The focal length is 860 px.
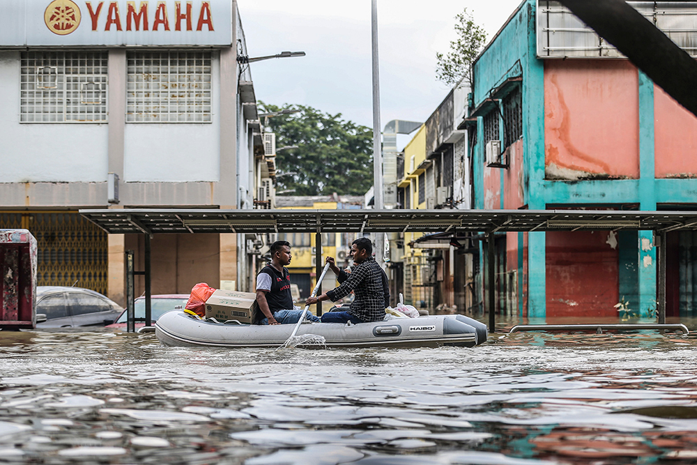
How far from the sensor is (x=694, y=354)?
35.3 feet

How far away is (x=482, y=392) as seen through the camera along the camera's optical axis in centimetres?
691

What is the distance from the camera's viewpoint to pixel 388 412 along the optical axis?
229 inches

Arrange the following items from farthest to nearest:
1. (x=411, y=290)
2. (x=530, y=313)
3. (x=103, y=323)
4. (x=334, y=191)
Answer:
1. (x=334, y=191)
2. (x=411, y=290)
3. (x=530, y=313)
4. (x=103, y=323)

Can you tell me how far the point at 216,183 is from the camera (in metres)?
23.9

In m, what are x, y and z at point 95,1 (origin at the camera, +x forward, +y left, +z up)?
(23.59, 6.97, 6.37)

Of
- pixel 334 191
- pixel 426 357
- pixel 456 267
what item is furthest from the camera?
pixel 334 191

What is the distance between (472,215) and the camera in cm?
1413

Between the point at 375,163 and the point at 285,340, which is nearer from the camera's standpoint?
the point at 285,340

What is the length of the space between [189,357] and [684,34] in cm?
1645

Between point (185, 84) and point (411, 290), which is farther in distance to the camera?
point (411, 290)

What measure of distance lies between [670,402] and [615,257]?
1628 cm

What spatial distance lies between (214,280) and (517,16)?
11603 millimetres

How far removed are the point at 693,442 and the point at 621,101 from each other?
18.1 metres

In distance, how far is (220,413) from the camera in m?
5.75

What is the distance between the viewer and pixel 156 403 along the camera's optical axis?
6.22 metres

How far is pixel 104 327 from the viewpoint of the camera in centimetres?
1756

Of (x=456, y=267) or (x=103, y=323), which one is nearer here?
(x=103, y=323)

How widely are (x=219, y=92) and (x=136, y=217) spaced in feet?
33.5

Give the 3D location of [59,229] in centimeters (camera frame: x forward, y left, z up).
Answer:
(2581, 870, 10)

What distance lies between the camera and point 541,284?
21.6 metres

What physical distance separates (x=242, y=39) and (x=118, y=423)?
22.6 m

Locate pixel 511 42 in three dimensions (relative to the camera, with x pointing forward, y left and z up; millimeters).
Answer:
(22969, -4379, 5098)
